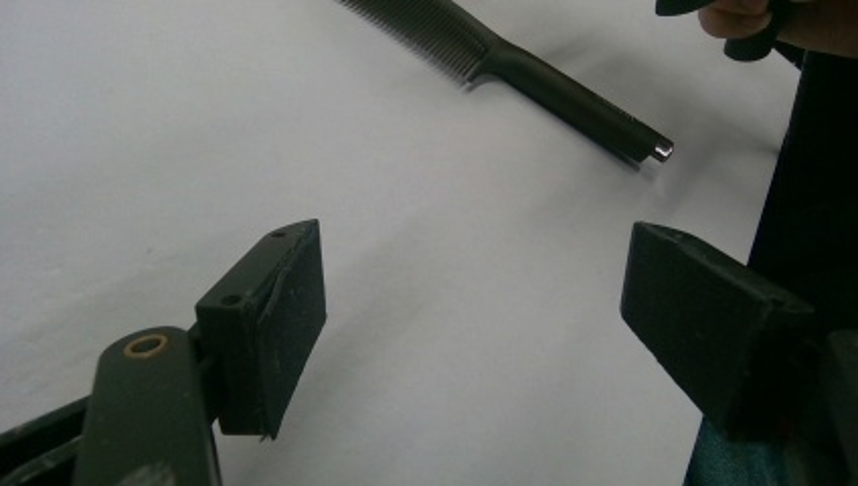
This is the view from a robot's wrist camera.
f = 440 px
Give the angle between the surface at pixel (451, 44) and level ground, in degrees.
15
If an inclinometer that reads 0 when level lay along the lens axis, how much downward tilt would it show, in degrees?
53
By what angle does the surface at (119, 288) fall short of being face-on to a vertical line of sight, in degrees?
0
